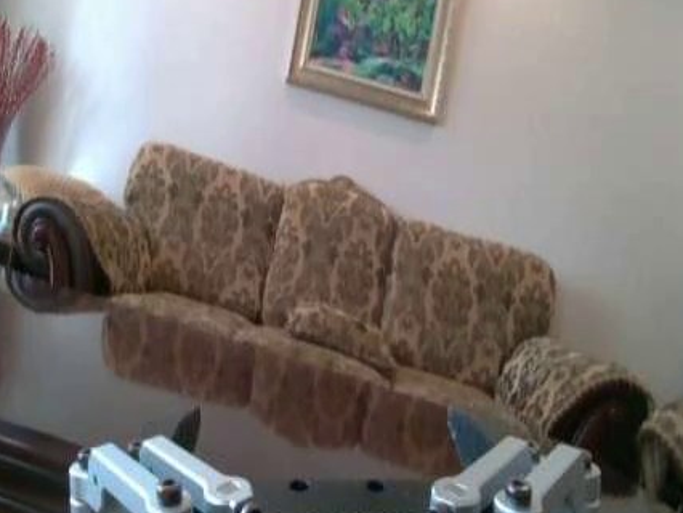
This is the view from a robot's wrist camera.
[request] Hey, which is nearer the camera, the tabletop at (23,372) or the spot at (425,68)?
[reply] The tabletop at (23,372).
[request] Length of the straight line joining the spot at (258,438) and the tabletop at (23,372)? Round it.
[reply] 0.4 metres.
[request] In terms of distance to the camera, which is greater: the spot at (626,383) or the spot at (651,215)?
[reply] The spot at (651,215).
